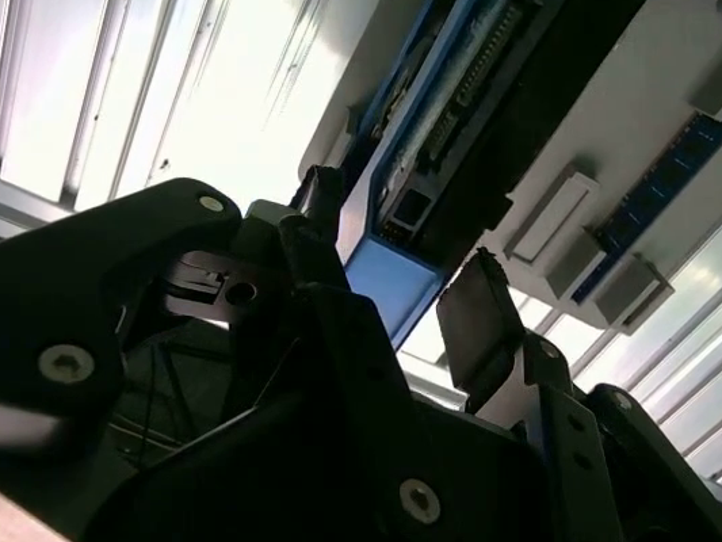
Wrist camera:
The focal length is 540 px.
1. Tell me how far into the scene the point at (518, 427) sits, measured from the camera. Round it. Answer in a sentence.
The point at (518, 427) lies at roughly 4 inches from the camera.
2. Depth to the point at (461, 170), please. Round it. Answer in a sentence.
Looking through the camera, the point at (461, 170) is about 5 inches away.
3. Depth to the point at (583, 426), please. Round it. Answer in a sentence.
Looking through the camera, the point at (583, 426) is about 4 inches away.
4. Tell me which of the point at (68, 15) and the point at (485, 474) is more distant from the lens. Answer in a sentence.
Of the point at (68, 15) and the point at (485, 474), the more distant from the viewpoint is the point at (68, 15).
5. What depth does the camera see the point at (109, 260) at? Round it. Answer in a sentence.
The z-distance from the camera to the point at (109, 260) is 3 inches.
